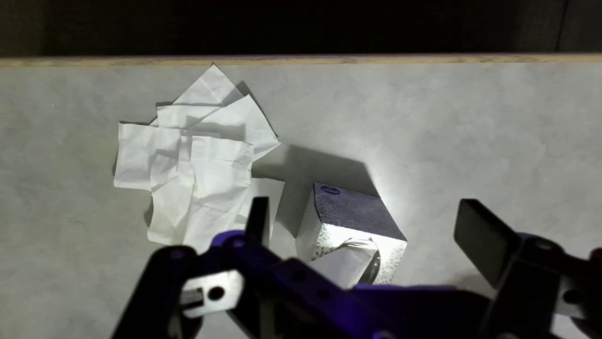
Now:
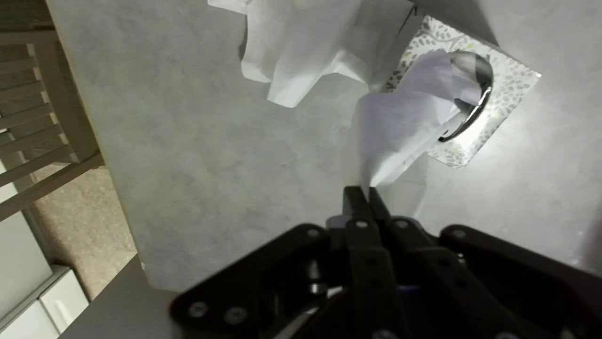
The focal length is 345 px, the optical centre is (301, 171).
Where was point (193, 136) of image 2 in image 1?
[95, 284]
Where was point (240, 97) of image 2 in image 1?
[144, 251]
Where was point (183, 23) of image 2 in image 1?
[88, 194]
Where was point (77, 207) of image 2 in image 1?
out of view
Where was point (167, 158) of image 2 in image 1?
[65, 304]
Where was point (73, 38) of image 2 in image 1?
out of view
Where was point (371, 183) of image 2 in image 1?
moved
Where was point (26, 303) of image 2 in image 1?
out of view
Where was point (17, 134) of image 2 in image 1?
out of view
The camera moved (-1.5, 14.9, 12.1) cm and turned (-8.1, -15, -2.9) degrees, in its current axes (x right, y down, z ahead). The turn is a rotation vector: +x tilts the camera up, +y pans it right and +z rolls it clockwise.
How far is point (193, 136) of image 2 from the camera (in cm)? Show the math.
Same point in image 1: (95, 284)
Lens distortion: small
With the camera's turn undone = (95, 284) rotated by (8.1, 15, 2.9) degrees = (204, 216)
Disparity in y = 216 - 136 = 80 px
Pixels from centre = 216 - 171 = 45 px
Depth = (focal length * move down - pixels from centre * move ahead) / disparity = (345 * 14.9 - 45 * 12.1) / 80 = (5140.5 - 544.5) / 80 = 4596 / 80 = 57.5 cm
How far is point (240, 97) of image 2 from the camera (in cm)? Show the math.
Same point in image 1: (144, 251)
Lens distortion: small
With the camera's turn undone = (144, 251) rotated by (8.1, 15, 2.9) degrees = (243, 191)
Disparity in y = 191 - 97 = 94 px
Pixels from centre = 191 - 171 = 20 px
Depth = (focal length * move down - pixels from centre * move ahead) / disparity = (345 * 14.9 - 20 * 12.1) / 94 = (5140.5 - 242) / 94 = 4898.5 / 94 = 52.1 cm
